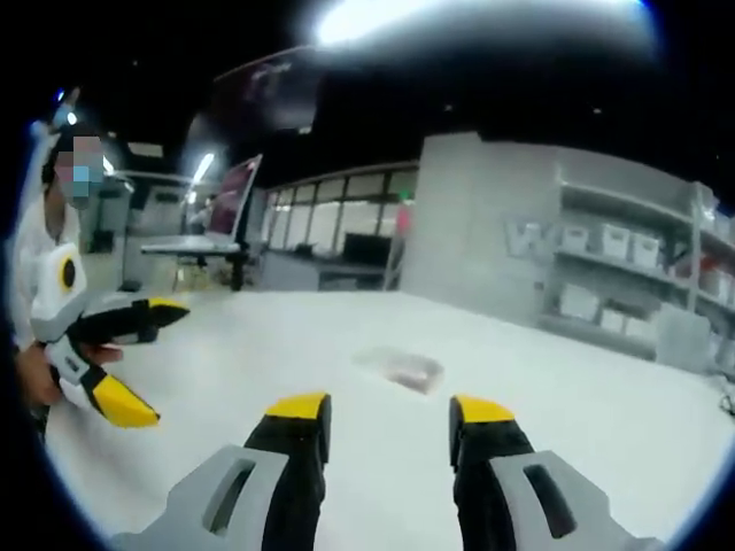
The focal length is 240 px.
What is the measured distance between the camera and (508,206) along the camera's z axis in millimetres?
2304

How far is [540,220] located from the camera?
6.976 feet

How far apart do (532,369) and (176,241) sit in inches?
35.44

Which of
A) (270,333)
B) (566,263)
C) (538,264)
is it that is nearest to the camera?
(270,333)

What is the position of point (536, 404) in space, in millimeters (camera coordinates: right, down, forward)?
(227, 177, 279)

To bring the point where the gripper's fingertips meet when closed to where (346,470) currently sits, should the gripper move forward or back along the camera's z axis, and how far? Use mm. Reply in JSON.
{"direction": "forward", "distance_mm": 24}

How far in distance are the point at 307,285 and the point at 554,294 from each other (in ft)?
7.62

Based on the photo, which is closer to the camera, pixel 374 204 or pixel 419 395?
pixel 419 395

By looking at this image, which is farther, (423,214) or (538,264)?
(423,214)

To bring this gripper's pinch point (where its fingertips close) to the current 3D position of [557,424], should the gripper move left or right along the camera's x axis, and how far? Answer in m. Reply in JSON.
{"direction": "right", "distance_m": 0.220}

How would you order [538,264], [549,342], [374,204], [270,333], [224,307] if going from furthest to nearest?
1. [374,204]
2. [538,264]
3. [549,342]
4. [224,307]
5. [270,333]

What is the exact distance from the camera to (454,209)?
102.27 inches

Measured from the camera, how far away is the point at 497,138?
2.31 metres

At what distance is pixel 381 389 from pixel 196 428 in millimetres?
224

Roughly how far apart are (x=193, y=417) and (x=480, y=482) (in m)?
0.23

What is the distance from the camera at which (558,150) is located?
1915 millimetres

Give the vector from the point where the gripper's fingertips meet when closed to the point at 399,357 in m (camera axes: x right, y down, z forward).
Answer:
(0.014, 0.066, 0.273)

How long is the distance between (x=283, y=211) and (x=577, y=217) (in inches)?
214.18

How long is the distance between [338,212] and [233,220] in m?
4.14

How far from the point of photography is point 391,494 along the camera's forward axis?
0.13 meters

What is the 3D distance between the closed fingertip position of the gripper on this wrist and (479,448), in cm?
6.7

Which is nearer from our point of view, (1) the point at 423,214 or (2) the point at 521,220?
(2) the point at 521,220

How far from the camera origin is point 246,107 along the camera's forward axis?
0.48 m

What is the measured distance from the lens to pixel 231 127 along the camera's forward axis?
0.50 m

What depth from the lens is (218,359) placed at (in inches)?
10.21

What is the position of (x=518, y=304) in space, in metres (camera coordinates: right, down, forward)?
(1.279, 0.177, 2.068)

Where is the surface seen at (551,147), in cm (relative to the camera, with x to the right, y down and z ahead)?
(192.9, -159.6, 196.7)
